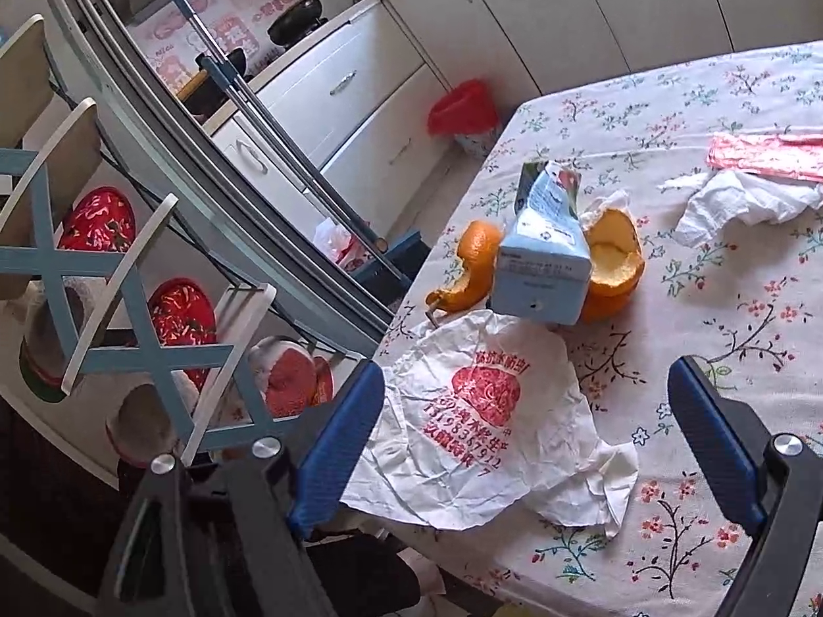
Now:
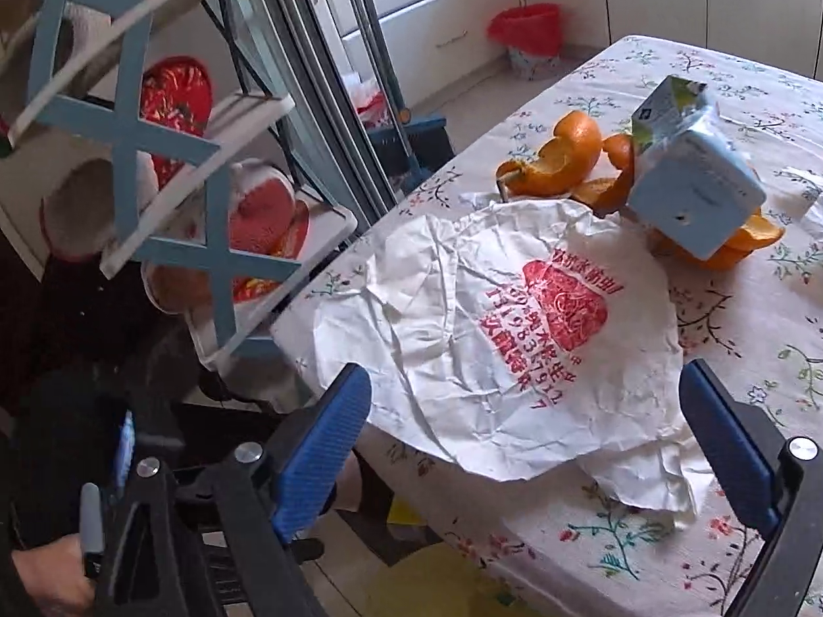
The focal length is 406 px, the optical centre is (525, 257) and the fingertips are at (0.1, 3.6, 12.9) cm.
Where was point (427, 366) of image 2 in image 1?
[398, 469]
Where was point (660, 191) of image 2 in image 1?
[509, 294]
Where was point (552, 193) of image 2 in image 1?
[472, 304]
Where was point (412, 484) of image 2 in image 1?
[434, 548]
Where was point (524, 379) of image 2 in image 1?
[466, 458]
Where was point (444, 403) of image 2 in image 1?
[413, 489]
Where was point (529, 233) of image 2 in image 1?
[451, 350]
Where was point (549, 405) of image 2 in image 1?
[492, 470]
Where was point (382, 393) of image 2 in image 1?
[374, 494]
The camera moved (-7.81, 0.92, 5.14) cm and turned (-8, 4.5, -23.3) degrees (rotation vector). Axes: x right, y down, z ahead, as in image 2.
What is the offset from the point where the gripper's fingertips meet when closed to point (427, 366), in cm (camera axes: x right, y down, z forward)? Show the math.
In image 1: (398, 469)
Lens distortion: too large to triangulate
Depth ~ 13.3 cm
Right of the camera ~ -3.4 cm
Down from the camera ~ 3.7 cm
Offset = (right, down, depth) - fingertips = (-3.4, 3.7, 13.3) - (0.1, 3.6, 12.9) = (-3.5, 0.1, 0.4) cm
Is that point where the fingertips would close? maybe
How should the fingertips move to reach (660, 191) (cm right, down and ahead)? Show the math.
In image 1: (509, 294)
Lens distortion: small
With the camera's turn undone = (509, 294) rotated by (8, -4.5, 23.3) degrees = (476, 223)
Shift in x = 476 - 660 = -184 px
Pixels from centre = 476 - 525 = -49 px
Depth = (focal length * move right - pixels from centre * move ahead) / shift = (406 * (-7.81) - (-49) * 5.14) / (-184) = (-3170.86 - (-251.86)) / (-184) = -2919 / (-184) = 15.9 cm
Right of the camera ~ 5.6 cm
Down from the camera ~ -2.7 cm
Offset = (right, down, depth) - fingertips = (5.6, -2.7, 15.9) - (0.1, 3.6, 12.9) = (5.5, -6.3, 3.0) cm
Is that point where the fingertips would close? no
